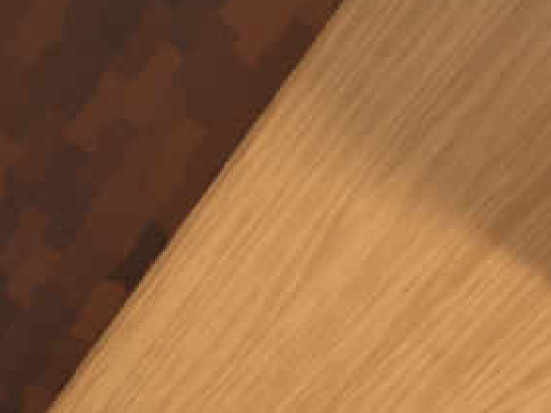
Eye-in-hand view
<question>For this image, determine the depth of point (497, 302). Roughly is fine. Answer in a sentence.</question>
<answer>The camera is 0.22 meters from point (497, 302).</answer>
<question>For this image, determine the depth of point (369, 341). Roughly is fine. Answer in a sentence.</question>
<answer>The camera is 0.23 meters from point (369, 341).</answer>
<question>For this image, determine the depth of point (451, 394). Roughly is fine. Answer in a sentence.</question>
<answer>The camera is 0.23 meters from point (451, 394).</answer>
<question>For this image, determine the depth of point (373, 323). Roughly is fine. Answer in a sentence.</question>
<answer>The camera is 0.23 meters from point (373, 323).</answer>
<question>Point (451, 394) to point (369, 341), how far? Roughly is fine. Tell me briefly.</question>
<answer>About 0.03 meters, straight-line.</answer>
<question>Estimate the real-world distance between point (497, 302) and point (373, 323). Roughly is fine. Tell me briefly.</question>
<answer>Estimated: 0.03 meters.</answer>
